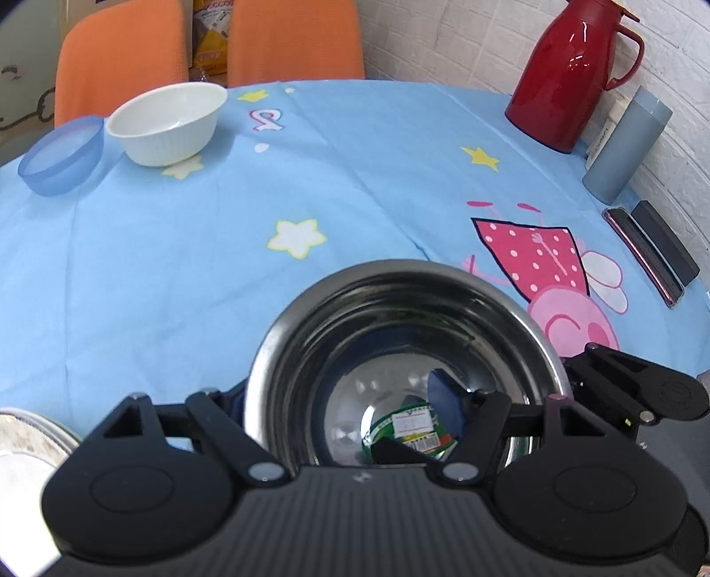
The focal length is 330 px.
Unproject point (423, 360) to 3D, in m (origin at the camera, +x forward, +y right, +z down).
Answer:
(0.168, 0.036, 0.038)

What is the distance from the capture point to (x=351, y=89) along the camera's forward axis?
1.314ft

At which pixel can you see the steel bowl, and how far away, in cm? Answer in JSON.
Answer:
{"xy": [408, 346], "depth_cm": 16.7}

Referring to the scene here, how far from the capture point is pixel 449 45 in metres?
0.651

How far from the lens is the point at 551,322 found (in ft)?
0.708

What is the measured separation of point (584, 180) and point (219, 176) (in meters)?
0.472

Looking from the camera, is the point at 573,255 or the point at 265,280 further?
the point at 573,255

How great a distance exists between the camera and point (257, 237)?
215 millimetres

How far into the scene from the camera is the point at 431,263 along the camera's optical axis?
15.1 cm

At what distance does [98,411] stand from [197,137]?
22.0 cm

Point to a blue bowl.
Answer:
(61, 155)

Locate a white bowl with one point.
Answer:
(168,124)

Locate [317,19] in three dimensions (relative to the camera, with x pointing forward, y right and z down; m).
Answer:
(0.657, -0.105, -0.710)

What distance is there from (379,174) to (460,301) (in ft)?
0.552

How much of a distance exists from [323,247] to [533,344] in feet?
0.467

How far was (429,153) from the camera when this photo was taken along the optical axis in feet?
1.059

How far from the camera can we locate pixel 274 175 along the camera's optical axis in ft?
0.843

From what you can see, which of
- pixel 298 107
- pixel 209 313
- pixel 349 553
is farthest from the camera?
pixel 298 107

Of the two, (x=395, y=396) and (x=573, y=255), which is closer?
(x=395, y=396)

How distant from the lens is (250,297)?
188mm
